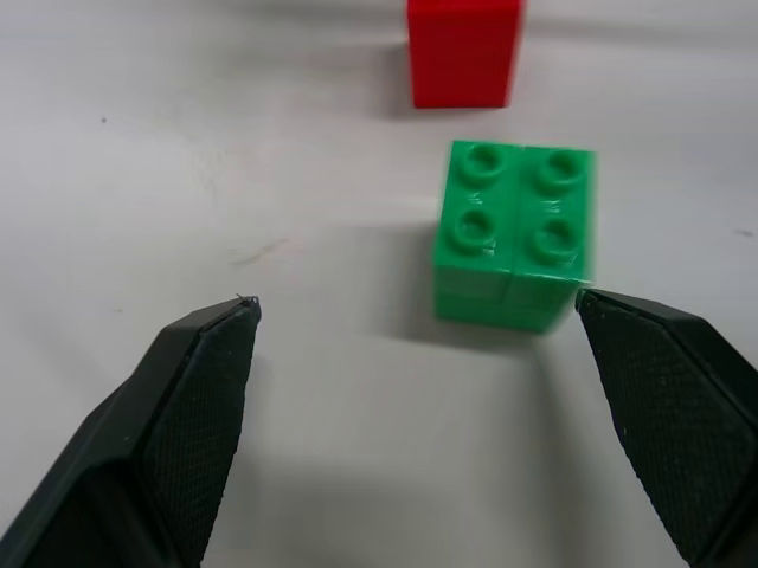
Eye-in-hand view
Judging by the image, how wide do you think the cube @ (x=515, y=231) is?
3.3 cm
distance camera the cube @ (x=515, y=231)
10.2 cm
